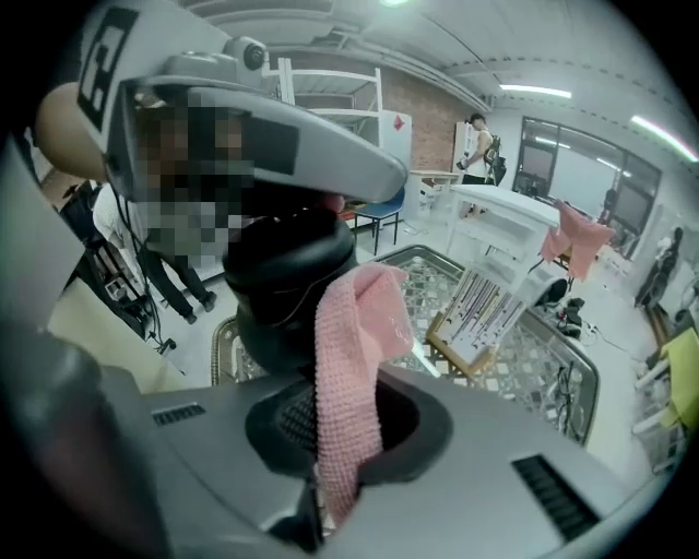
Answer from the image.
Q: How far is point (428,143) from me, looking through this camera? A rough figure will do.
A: 241 cm
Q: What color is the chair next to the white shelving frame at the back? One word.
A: Blue
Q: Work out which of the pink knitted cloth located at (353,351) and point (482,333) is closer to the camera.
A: the pink knitted cloth located at (353,351)
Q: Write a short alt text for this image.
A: Fisheye view from a robot gripper holding a pink textured cloth in a bright workshop-like room.
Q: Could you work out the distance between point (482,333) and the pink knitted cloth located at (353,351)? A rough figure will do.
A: 22 cm
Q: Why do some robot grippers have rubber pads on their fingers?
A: Rubber adds friction and a bit of give, so objects are less likely to slip or get damaged.
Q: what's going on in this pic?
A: A gripper with a pink cloth hanging from it is above a table with a patterned top, in a white room with tables, chairs and a few people in the background.
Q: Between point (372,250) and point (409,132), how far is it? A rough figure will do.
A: 162 cm
